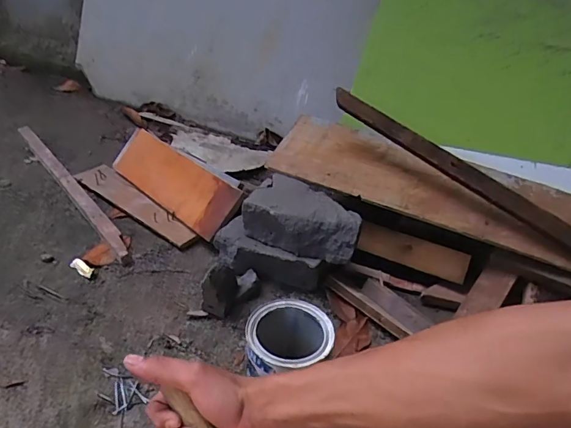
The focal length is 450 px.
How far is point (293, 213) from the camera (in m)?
0.750
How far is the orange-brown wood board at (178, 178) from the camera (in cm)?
94.4
